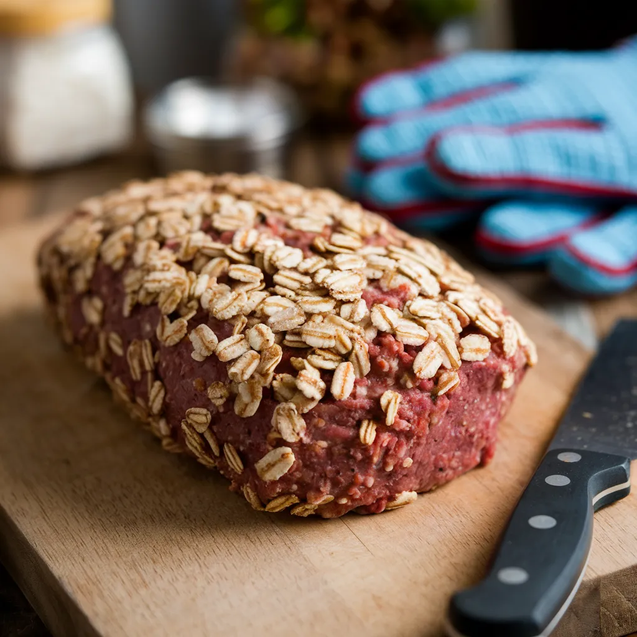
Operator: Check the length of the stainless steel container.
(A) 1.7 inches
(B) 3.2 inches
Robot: B
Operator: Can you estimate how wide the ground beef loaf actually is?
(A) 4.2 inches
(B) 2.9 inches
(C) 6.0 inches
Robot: A
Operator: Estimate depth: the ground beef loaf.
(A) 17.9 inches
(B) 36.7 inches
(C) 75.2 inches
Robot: A
